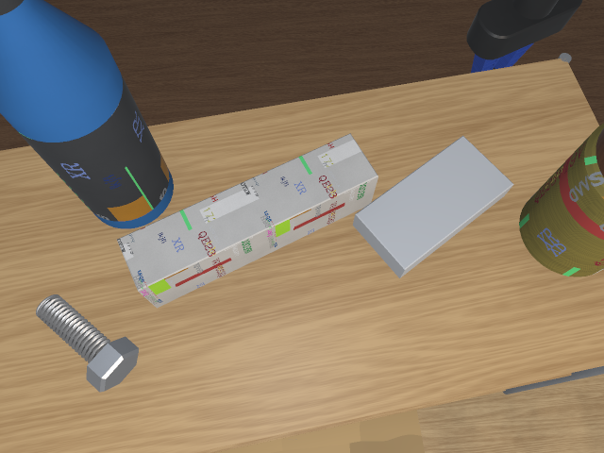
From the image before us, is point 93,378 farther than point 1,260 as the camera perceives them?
No

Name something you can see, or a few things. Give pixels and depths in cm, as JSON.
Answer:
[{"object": "box", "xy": [248, 221], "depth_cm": 34.5}]

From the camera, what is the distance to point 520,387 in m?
0.66

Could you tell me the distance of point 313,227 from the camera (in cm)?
38.5

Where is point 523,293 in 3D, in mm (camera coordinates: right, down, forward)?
(163, 49, 375)

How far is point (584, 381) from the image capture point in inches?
28.46

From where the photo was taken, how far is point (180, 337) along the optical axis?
0.36m

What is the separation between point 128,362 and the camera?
13.38 inches

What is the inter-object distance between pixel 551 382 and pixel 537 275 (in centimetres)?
26.7

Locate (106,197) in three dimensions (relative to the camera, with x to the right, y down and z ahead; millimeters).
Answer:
(-132, -19, 344)

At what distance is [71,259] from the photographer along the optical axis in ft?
1.26

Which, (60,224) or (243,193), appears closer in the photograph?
(243,193)

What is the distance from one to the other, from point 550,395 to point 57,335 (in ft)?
2.13

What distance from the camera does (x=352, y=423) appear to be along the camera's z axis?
0.69 m

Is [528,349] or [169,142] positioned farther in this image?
[169,142]

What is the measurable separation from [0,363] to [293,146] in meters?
0.27

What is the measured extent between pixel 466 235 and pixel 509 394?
420mm

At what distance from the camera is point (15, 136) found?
1.59 meters
